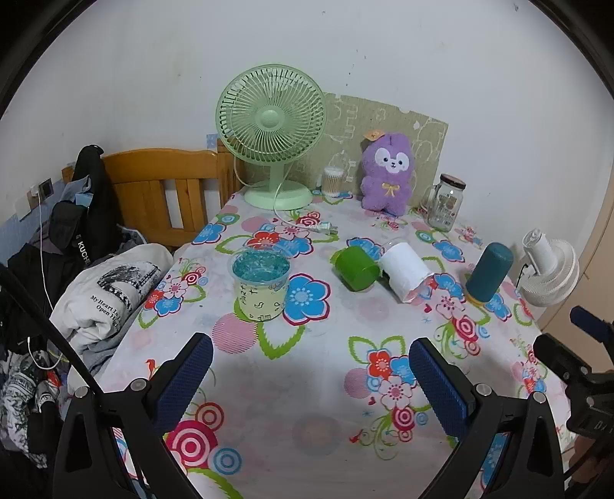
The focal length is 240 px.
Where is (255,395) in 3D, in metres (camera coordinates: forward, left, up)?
(0.210, 0.055, -0.130)

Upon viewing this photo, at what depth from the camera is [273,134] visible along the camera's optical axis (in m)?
0.388

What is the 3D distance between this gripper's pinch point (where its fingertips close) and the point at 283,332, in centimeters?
15.7

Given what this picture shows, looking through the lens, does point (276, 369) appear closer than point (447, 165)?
Yes

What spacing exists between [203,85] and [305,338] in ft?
2.302

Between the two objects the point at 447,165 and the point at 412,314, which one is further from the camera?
the point at 447,165

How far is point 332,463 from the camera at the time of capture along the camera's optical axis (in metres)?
0.161

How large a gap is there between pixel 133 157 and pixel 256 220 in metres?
0.559

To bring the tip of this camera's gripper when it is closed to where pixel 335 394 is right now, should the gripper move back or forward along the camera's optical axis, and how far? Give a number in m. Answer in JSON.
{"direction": "forward", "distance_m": 0.090}

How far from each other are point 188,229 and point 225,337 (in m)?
0.623

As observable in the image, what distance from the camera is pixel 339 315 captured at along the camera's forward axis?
1.007 ft

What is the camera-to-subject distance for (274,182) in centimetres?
54.7

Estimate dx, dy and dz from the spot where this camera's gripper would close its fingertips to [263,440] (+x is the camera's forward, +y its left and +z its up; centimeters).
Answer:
(4.4, 4.3, -12.5)

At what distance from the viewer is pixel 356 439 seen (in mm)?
181

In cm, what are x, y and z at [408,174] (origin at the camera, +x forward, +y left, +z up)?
(53.3, -25.2, 24.0)

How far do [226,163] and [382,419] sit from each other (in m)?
0.664

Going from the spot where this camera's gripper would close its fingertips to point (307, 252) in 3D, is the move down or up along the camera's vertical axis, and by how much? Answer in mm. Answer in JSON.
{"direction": "up", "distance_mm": 61}

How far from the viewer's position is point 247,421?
18.7 centimetres

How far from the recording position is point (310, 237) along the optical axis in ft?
1.472

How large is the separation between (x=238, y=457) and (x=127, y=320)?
0.374 metres

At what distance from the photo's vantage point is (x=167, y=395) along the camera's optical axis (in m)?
0.062

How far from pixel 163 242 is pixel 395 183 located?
2.671 ft

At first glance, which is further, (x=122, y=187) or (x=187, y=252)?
(x=122, y=187)

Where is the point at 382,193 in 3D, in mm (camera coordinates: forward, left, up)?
(544, -179, 185)

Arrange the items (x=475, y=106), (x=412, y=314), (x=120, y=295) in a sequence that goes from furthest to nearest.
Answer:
(x=475, y=106)
(x=120, y=295)
(x=412, y=314)

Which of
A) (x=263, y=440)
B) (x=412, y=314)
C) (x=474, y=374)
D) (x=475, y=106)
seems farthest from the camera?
(x=475, y=106)

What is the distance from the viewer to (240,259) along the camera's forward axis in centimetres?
28.3
